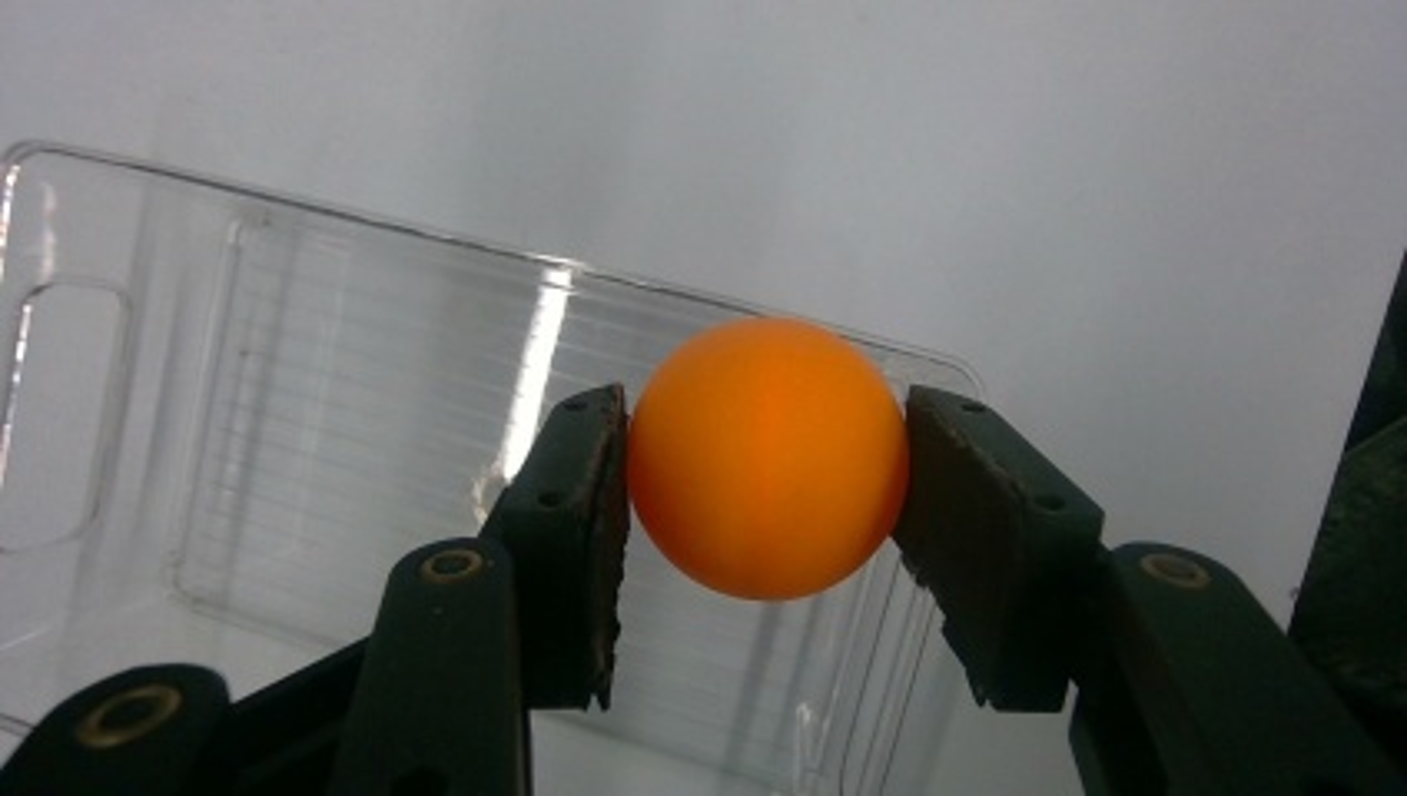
the small round orange ball at (x=768, y=456) measured width	0.034 m.
